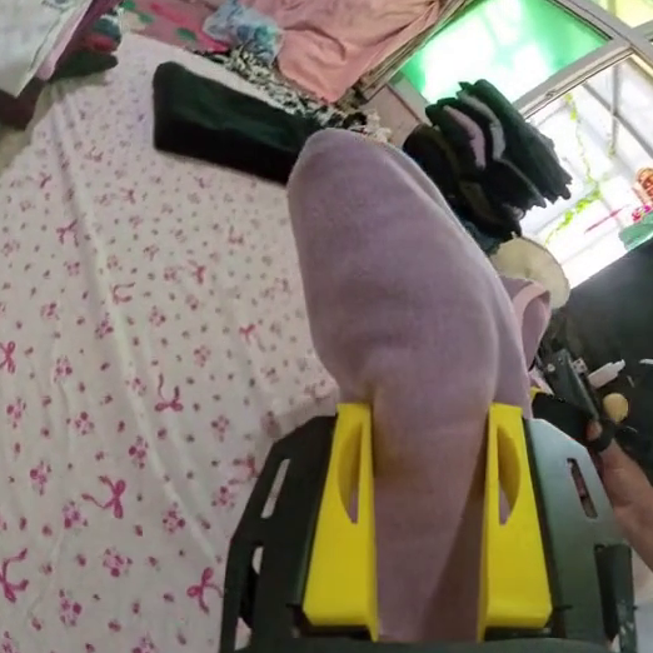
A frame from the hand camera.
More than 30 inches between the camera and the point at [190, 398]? nope
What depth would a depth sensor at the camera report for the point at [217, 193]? The point at [217, 193] is at a depth of 18.4 inches.
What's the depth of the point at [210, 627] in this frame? The point at [210, 627] sits 6.7 inches from the camera.
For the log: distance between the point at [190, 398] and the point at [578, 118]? The estimated distance from the point at [578, 118] to the point at [190, 398] is 184.1 inches.
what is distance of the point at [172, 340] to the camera In this image, the depth of the point at [172, 340] is roughly 11.8 inches.
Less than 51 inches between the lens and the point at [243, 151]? yep
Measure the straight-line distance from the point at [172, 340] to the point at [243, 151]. As the crow flies, the point at [172, 340] to the point at [243, 151] is 13.7 inches.
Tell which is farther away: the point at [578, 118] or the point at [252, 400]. Comparing the point at [252, 400] and the point at [578, 118], the more distant object is the point at [578, 118].
